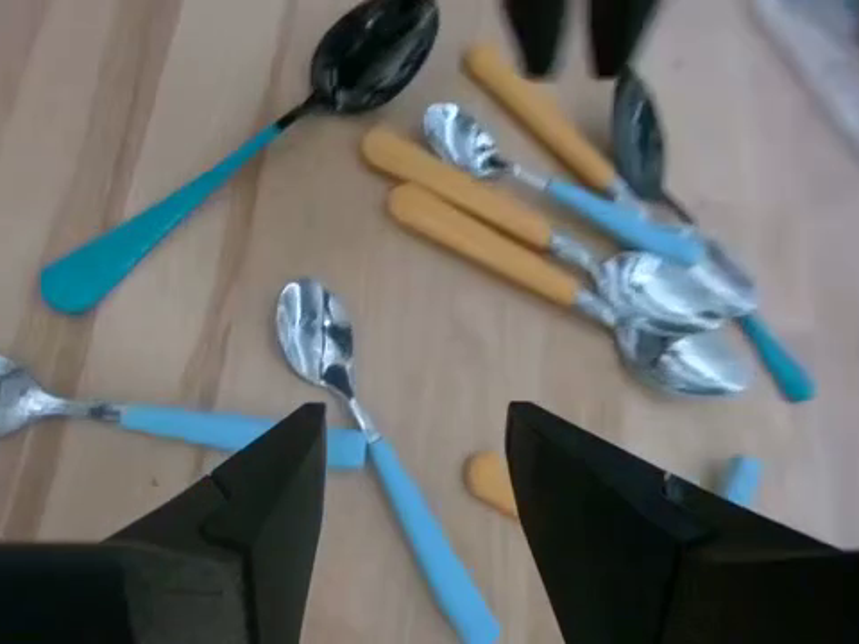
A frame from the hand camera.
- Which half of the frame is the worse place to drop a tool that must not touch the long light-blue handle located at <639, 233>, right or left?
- Right
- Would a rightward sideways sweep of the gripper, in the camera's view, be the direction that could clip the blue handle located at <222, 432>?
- No
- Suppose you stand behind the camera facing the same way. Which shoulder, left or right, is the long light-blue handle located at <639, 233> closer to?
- Right
